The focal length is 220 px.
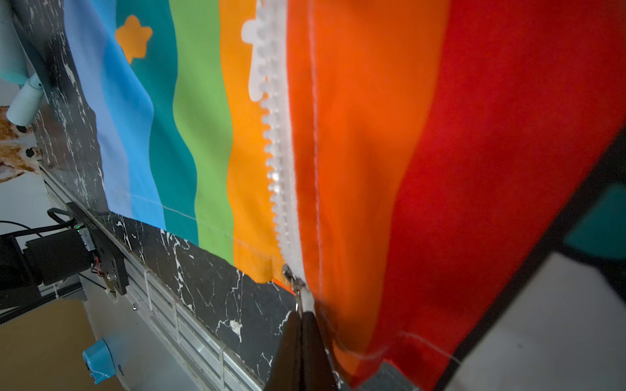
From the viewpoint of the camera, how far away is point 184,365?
0.260m

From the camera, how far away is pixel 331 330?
0.088 m

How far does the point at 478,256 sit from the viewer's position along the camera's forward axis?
64mm

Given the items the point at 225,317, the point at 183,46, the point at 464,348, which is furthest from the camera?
the point at 225,317

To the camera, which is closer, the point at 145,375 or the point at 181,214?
the point at 181,214

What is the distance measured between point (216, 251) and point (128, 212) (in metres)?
0.122

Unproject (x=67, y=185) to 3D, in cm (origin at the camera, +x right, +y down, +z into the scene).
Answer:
(-41.5, -2.1, 38.2)

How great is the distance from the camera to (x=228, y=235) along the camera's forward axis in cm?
12.8

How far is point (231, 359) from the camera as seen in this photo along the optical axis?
0.616 ft

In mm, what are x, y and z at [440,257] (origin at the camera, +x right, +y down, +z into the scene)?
(43, 18, 69)

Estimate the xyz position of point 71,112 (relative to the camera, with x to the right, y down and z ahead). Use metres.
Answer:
(-0.282, -0.096, 0.265)

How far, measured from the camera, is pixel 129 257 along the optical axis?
27.9cm

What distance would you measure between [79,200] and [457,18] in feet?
1.658

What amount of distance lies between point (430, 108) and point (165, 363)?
16.26 inches

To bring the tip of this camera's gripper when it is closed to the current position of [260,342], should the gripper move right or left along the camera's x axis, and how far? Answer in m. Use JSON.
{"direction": "left", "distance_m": 0.031}

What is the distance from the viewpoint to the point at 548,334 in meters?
0.061

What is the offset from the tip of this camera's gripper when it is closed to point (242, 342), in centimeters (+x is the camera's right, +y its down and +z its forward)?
(-4.8, 5.3, 7.3)

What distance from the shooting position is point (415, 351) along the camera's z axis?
0.277ft

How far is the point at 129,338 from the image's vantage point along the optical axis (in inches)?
16.06

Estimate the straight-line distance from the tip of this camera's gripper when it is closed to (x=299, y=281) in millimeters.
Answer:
17

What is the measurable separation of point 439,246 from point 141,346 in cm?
49.0

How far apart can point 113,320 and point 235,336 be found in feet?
1.457

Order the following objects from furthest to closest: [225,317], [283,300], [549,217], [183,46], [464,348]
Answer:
[225,317]
[283,300]
[183,46]
[464,348]
[549,217]

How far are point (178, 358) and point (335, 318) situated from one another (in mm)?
272

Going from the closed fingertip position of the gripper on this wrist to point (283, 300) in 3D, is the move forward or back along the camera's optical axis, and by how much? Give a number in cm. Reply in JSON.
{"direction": "forward", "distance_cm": 3.3}

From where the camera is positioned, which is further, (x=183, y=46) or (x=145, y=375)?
(x=145, y=375)

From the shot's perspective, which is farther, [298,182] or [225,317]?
[225,317]
